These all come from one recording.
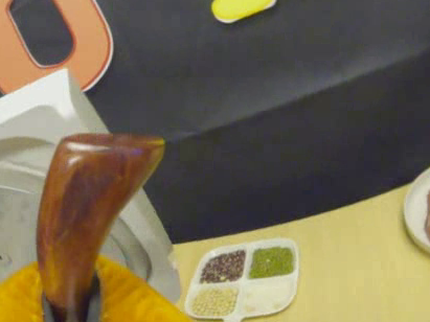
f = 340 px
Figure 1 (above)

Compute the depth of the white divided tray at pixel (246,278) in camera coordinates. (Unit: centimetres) 49.5 cm
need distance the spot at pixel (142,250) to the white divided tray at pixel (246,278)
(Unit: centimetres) 37.7 cm
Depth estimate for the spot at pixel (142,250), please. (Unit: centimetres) 16.3 cm
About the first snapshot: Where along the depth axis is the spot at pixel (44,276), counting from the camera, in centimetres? 9.3 cm
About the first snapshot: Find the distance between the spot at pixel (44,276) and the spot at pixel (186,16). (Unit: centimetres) 52.0 cm
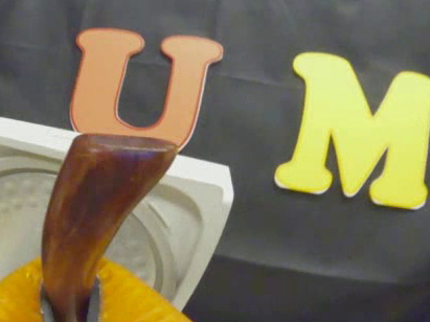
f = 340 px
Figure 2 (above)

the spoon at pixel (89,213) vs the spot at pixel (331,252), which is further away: the spot at pixel (331,252)
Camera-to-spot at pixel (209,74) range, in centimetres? 66.0 cm
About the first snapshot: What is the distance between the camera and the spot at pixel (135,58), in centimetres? 53.4 cm
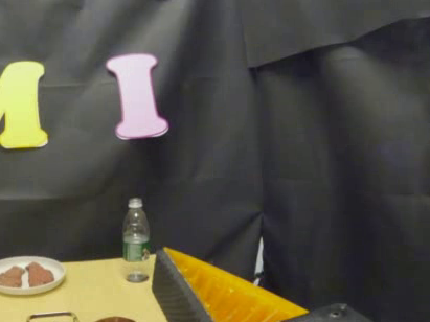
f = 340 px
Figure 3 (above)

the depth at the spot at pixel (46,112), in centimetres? 91.5 cm
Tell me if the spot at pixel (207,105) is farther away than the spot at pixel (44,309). yep
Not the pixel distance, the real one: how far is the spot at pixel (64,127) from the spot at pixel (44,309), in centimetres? 62.0 cm
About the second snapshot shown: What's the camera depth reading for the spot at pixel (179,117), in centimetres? 65.7 cm
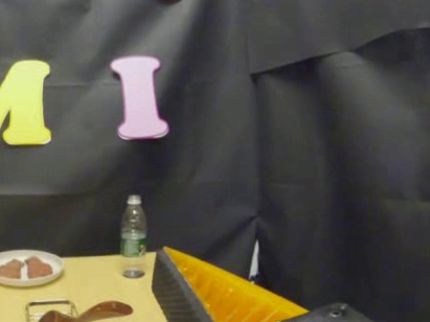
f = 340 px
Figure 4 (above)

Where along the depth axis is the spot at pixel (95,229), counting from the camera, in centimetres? 102.5 cm
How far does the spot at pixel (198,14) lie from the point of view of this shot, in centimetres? 114.4 cm
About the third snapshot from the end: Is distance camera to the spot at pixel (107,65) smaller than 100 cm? yep
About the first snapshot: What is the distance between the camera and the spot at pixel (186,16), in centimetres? 51.2 cm
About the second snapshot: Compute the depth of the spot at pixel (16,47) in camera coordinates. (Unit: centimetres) 62.2 cm
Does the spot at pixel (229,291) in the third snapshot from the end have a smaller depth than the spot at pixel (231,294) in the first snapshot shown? nope
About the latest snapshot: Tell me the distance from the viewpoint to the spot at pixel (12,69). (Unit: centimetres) 87.7 cm
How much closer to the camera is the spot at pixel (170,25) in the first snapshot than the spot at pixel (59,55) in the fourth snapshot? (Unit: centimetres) 43.8 cm
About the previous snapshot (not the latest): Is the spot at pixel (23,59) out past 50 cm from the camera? yep
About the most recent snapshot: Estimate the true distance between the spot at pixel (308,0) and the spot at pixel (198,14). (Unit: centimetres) 42.8 cm
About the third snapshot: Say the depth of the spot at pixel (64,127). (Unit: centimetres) 93.9 cm
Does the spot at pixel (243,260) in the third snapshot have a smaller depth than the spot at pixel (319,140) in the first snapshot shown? nope
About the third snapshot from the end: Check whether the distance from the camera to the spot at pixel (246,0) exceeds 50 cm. yep
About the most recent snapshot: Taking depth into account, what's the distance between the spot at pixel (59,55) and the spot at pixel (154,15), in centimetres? 39.2 cm
